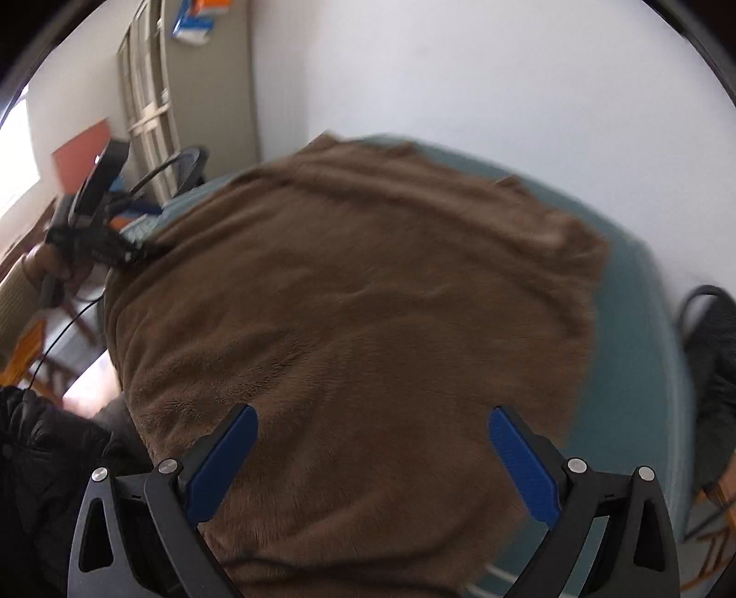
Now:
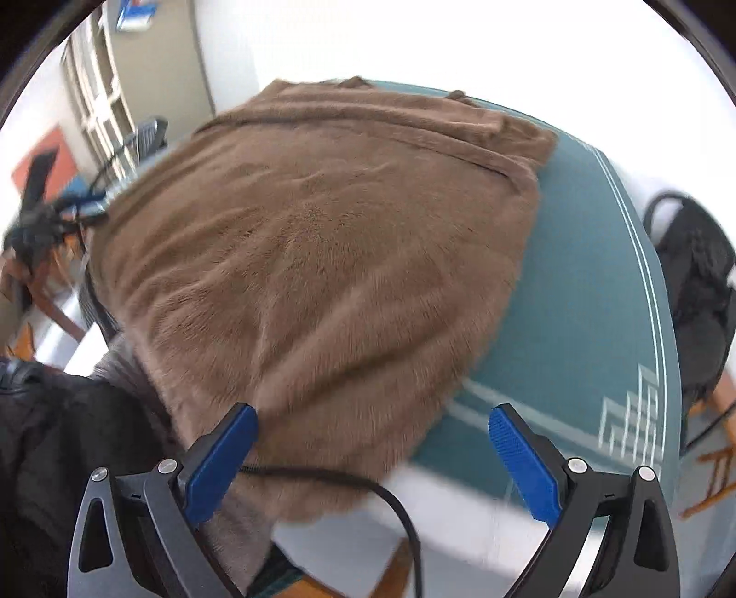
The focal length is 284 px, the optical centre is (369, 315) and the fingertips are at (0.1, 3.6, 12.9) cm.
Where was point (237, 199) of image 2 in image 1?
[271, 307]
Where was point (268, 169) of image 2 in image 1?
[309, 268]
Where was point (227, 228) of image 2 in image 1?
[257, 352]
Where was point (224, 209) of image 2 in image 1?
[256, 319]
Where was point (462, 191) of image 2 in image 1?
[518, 331]
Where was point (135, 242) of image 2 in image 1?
[155, 327]
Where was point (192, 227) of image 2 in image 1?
[217, 336]
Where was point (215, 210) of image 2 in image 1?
[246, 318]
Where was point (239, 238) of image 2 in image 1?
[270, 371]
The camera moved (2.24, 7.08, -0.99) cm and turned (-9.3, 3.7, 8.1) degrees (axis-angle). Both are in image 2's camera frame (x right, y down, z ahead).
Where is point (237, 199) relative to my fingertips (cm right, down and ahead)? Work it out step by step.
Same point in image 1: (271, 307)
Lens distortion: too large to triangulate
Estimated depth ≈ 20.5 cm
Right of the camera ≈ -11.1 cm
Down from the camera ≈ -9.8 cm
Offset = (right, down, depth) - fingertips = (-11.1, -9.8, 20.5) - (0.1, 3.6, 12.9) = (-11.2, -13.4, 7.6) cm
Would closing now pinch that exact spot? no
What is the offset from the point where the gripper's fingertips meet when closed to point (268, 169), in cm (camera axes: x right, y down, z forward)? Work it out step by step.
Same point in image 1: (309, 268)
Lens distortion: too large to triangulate
Estimated depth ≈ 23.3 cm
Right of the camera ≈ -9.7 cm
Down from the camera ≈ -14.0 cm
Offset = (right, down, depth) - fingertips = (-9.7, -14.0, 23.3) - (0.1, 3.6, 12.9) = (-9.8, -17.6, 10.4) cm
Would closing now pinch that exact spot? no
